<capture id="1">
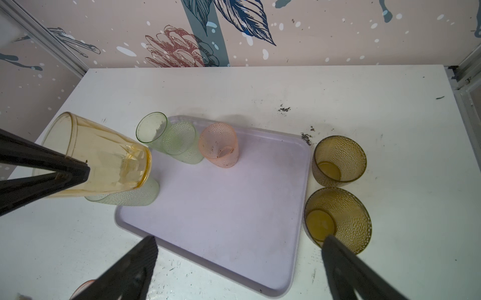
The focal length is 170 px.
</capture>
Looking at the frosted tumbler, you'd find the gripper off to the right in this shot.
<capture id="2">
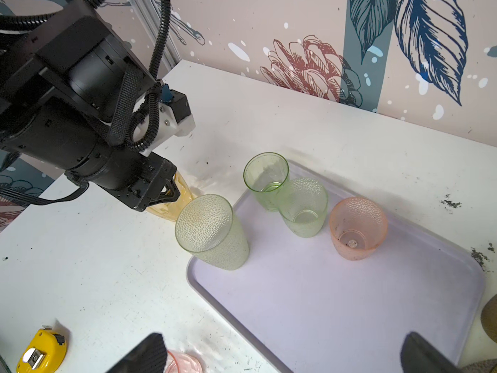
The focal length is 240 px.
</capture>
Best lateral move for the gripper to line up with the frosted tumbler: right.
